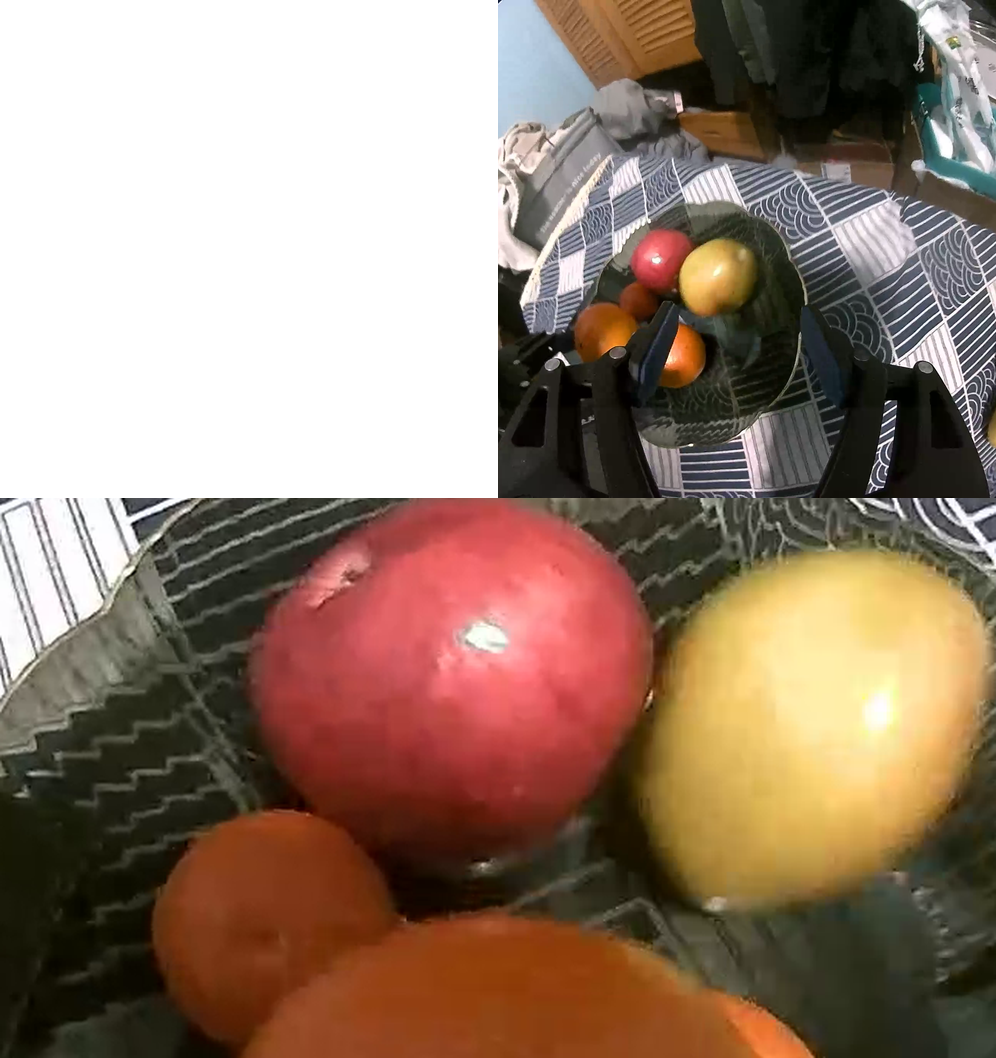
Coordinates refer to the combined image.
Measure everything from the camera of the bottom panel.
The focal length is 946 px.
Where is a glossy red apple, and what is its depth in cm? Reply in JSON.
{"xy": [452, 677], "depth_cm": 14.8}
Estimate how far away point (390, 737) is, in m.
0.152
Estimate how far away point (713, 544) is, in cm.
23.0
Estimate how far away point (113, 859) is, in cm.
18.9
